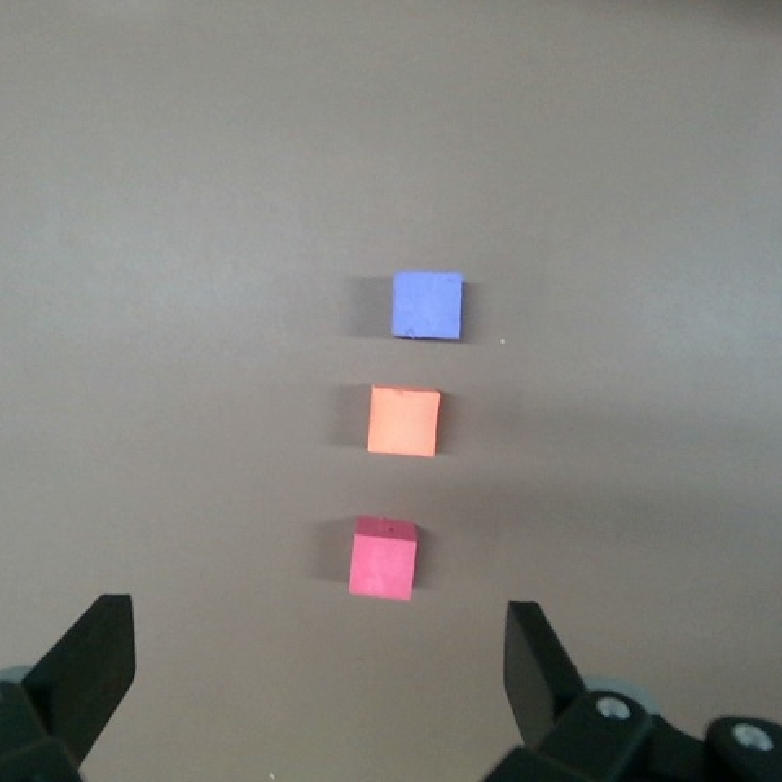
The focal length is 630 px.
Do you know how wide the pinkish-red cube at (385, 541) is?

0.060 metres

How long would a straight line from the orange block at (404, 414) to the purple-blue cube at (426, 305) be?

0.102 metres

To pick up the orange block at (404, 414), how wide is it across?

0.060 metres

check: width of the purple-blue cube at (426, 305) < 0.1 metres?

yes

